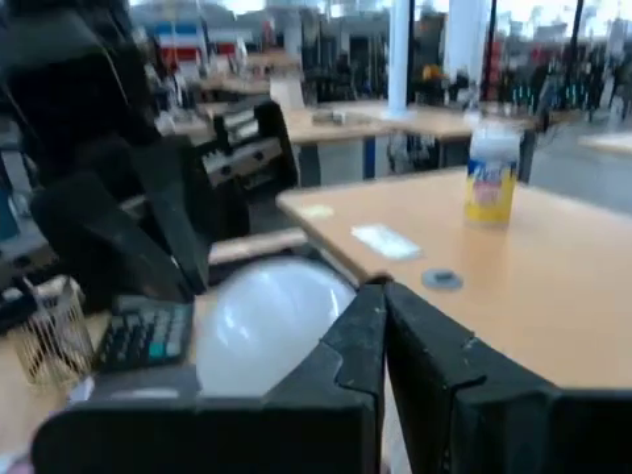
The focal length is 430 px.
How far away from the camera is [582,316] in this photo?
619 mm

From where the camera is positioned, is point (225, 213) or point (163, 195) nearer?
point (163, 195)

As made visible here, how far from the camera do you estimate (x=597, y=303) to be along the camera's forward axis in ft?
2.121

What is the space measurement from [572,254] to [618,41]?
16.241ft

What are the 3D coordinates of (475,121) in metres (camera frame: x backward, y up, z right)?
(-2.710, 0.751, 1.045)

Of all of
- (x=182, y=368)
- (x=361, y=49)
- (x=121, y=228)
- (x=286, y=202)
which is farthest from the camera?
(x=361, y=49)

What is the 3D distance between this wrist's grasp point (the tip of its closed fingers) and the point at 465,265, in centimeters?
73.4

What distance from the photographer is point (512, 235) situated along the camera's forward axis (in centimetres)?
91.5

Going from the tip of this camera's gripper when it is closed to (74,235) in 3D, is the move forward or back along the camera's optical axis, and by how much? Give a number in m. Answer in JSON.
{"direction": "forward", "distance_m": 0.075}

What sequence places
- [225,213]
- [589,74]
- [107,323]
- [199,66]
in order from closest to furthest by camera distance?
[225,213]
[107,323]
[589,74]
[199,66]

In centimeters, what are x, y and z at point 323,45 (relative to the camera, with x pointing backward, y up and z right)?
(-477.5, 215.7, 8.8)

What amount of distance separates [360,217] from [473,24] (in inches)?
132.09

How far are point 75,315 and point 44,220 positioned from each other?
1.392ft

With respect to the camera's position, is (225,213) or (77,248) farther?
(225,213)

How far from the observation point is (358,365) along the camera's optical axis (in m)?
0.064

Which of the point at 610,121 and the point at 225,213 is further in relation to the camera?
the point at 610,121

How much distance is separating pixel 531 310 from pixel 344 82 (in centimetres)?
456.0

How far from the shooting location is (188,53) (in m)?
4.429

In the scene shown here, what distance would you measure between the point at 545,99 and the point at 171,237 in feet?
11.312

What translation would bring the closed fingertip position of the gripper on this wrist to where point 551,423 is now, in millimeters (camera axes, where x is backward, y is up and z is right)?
(74, 2, 2)

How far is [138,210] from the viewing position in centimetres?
19.1

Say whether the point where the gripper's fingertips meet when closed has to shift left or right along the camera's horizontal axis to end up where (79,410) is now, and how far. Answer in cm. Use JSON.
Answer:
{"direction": "left", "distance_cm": 3.6}

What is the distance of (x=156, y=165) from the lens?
0.198m

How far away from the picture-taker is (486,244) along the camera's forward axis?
0.877m

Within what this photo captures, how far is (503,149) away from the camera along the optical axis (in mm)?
901

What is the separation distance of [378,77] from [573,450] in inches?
199.90

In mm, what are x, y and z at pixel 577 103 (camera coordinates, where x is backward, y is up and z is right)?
(-3328, 1092, 2137)
